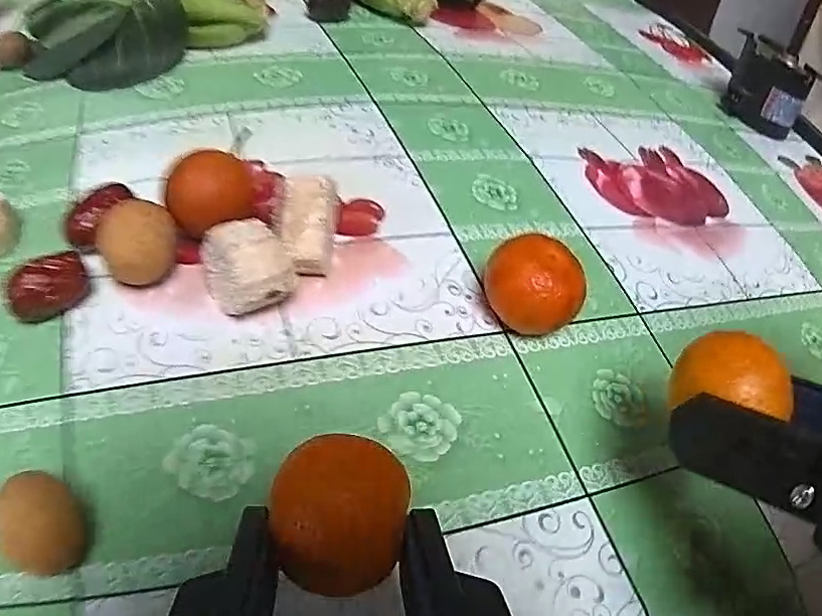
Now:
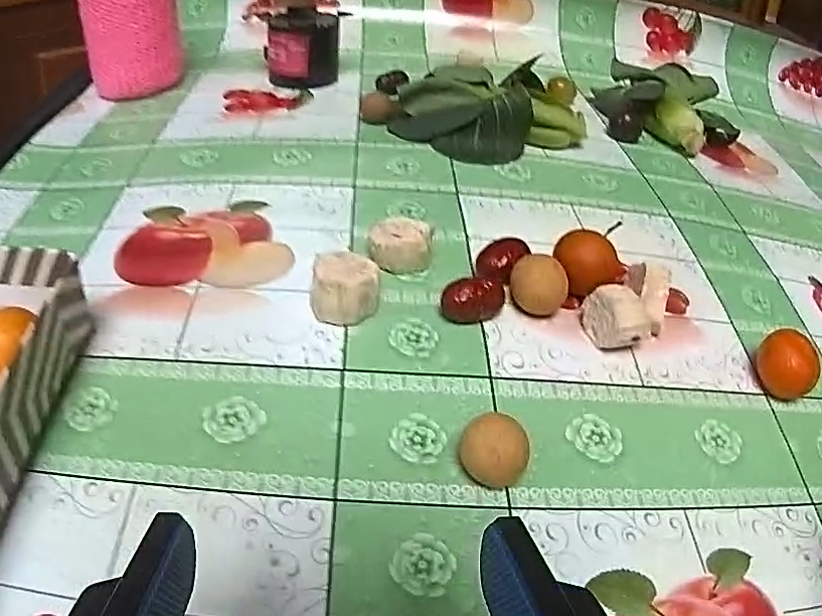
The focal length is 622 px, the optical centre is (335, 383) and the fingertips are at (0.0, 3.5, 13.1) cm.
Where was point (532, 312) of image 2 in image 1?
[134, 283]
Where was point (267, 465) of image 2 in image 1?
out of view
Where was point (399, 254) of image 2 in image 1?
out of view
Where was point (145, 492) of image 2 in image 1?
out of view
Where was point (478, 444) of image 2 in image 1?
[10, 517]
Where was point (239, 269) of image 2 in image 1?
out of view
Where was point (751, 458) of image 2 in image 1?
[476, 442]
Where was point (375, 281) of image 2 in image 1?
out of view
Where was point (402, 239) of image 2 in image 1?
out of view
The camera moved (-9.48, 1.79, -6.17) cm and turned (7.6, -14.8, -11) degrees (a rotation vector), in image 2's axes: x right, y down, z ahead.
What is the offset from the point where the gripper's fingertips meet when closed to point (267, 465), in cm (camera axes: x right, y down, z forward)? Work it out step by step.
Same point in image 1: out of view, so can't triangulate
Depth ≈ 21.0 cm
Right of the camera = (x - centre x) · depth / focal length = (267 - 335) · 21.0 / 622 = -2.3 cm
Down from the camera = (y - centre y) · depth / focal length = (465 - 383) · 21.0 / 622 = 2.8 cm
From the fingertips = (right, down, depth) - fingertips = (-2.3, 2.8, 21.0) - (0.0, 3.5, 13.1) = (-2.3, -0.7, 7.9) cm
Would the fingertips close on that exact spot? no
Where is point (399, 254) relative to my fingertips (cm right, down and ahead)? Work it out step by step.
Same point in image 1: out of view, so can't triangulate
Depth ≈ 27.5 cm
Right of the camera = (x - centre x) · depth / focal length = (399 - 335) · 27.5 / 622 = 2.8 cm
Down from the camera = (y - centre y) · depth / focal length = (254 - 383) · 27.5 / 622 = -5.7 cm
From the fingertips = (right, down, depth) - fingertips = (2.8, -5.7, 27.5) - (0.0, 3.5, 13.1) = (2.8, -9.2, 14.4) cm
Would the fingertips close on that exact spot? no
